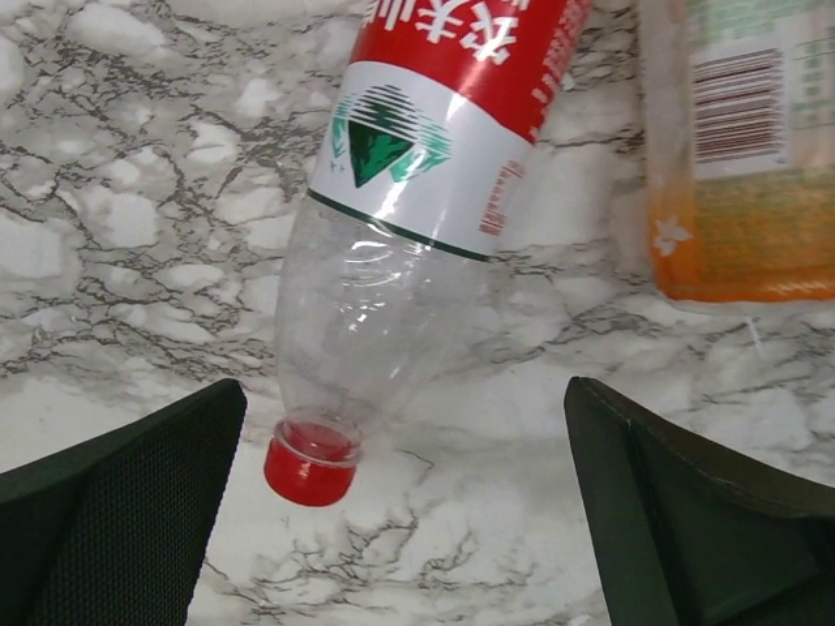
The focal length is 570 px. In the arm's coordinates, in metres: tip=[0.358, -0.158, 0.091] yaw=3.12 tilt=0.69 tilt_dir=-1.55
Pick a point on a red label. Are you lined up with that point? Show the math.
Red label: at (492, 46)
Where the gripper would land, going straight down: (409, 361)
Gap right in the picture ≈ 0.022 m
Gap up in the picture ≈ 0.088 m
Picture right, in the arm's axes = (cos(yaw), sin(yaw)) = (cos(3.12), sin(3.12)) = (-1.000, 0.022)
Picture up, in the arm's axes = (-sin(yaw), cos(yaw)) = (-0.022, -1.000)
Move = gap right · picture right + gap up · picture up = 0.022 · (-1.000, 0.022) + 0.088 · (-0.022, -1.000) = (-0.024, -0.088) m
Goal = tip + move = (0.358, -0.158) + (-0.024, -0.088) = (0.334, -0.246) m
Length of the move = √((-0.024)² + (-0.088)²) = 0.091 m
Lined up (within 0.02 m)? 0.091 ≥ 0.02, so no
